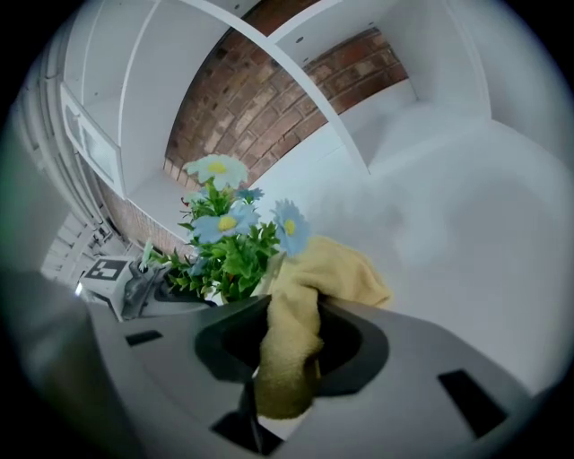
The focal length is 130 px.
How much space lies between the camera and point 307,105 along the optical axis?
0.356m

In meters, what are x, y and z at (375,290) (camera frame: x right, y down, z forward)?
(0.077, 0.056, 0.105)

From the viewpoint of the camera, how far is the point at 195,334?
1.58 inches

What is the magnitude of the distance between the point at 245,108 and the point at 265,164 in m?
0.232

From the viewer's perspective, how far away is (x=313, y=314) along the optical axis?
83 mm

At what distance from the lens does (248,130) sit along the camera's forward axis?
44.0cm

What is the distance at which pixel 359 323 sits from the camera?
0.055 metres

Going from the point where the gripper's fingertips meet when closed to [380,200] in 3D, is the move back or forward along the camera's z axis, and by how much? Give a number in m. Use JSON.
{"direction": "forward", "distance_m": 0.063}

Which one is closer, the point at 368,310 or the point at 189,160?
the point at 368,310

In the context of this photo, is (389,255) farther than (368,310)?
Yes

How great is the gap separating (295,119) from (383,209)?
43.8 centimetres

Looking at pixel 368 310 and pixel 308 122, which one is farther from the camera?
pixel 308 122

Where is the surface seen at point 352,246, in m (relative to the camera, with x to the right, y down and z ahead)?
(0.079, 0.024, 0.164)

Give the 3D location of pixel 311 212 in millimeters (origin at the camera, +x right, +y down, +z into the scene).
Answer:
(43, -33, 272)

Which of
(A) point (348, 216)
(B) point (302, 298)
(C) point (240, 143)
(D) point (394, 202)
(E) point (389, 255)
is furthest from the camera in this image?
(C) point (240, 143)

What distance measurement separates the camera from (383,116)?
265 mm

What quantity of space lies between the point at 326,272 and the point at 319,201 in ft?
0.665

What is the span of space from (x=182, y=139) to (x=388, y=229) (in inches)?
32.32

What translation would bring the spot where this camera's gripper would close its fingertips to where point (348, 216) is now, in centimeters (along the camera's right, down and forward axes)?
(9.5, -7.1, 9.0)

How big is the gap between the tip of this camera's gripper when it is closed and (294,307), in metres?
0.024

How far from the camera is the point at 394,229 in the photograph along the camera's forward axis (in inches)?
5.32

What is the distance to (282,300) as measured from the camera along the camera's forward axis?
0.291 feet

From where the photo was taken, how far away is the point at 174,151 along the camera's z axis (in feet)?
1.686

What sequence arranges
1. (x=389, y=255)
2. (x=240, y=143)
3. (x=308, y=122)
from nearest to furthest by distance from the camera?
(x=389, y=255), (x=308, y=122), (x=240, y=143)

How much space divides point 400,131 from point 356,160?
0.149m

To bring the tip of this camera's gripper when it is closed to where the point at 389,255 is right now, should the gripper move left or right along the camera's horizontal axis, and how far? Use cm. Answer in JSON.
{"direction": "right", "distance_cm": 11.2}

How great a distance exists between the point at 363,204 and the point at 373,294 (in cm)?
13.0
